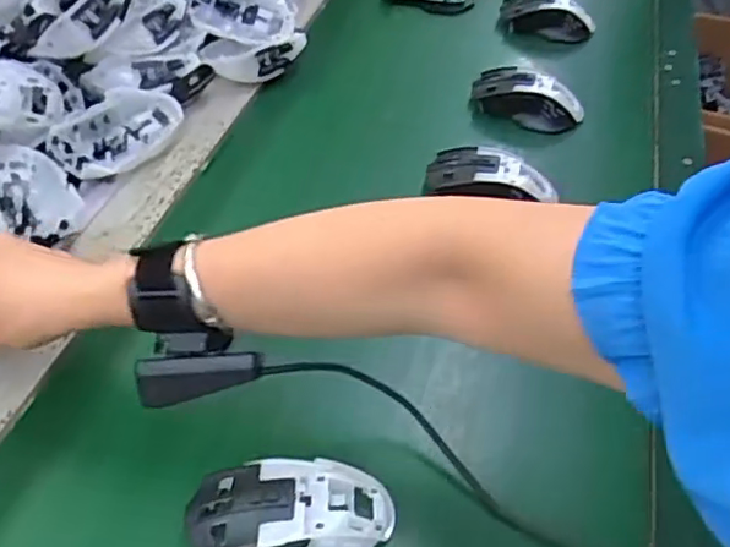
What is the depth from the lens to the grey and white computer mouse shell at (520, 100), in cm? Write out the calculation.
Edges: (474, 81), (584, 119)
True size parallel to the image plane: about 11.8 cm
Size in the image = sqrt((584 - 474)^2 + (119 - 81)^2) = 116 px
Focal length: about 730 px
Depth = focal length * true size / size in the image = 730 * 11.8 / 116 = 74.3 cm
